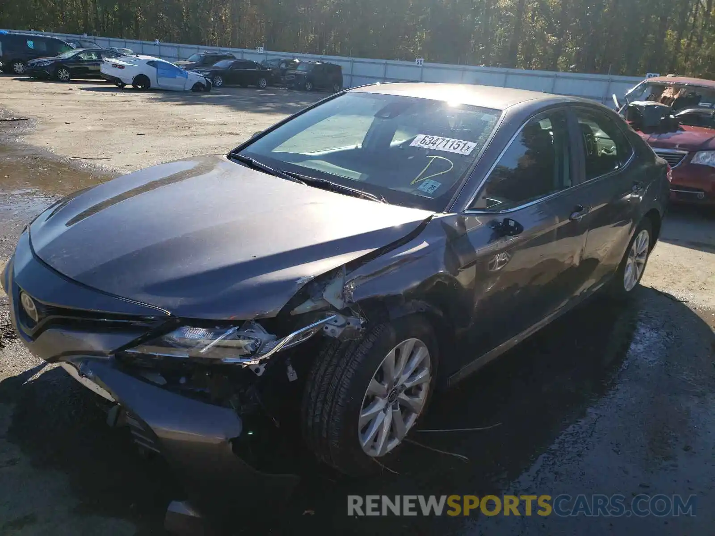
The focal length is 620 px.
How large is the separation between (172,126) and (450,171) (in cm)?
1128

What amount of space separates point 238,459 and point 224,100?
2017cm

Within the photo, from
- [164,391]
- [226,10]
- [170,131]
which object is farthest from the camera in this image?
[226,10]

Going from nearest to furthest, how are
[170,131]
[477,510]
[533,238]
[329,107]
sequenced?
[477,510], [533,238], [329,107], [170,131]

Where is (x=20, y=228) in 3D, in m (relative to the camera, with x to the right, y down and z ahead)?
(-3.22, -0.38, 5.88)

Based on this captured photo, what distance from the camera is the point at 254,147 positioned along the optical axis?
158 inches

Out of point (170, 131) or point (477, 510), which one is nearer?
point (477, 510)

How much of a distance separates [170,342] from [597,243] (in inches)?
118

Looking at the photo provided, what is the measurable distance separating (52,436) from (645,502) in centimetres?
278

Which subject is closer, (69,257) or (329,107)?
(69,257)

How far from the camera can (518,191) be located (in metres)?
3.41

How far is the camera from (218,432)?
2.15 metres

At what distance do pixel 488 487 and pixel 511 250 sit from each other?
47.2 inches

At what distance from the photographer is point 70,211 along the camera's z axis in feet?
10.3

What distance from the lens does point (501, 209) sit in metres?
3.24

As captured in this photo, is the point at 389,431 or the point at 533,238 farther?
the point at 533,238

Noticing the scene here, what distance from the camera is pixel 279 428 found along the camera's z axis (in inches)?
96.3

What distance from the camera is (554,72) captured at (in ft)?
91.2

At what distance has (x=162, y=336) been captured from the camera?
7.36ft

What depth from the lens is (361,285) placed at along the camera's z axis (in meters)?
2.51

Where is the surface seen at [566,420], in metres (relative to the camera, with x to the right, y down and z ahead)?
(1.17, 0.86, 3.46)

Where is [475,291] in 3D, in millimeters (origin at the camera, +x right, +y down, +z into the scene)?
(587, 116, 3055)

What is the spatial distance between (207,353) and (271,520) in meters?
0.80
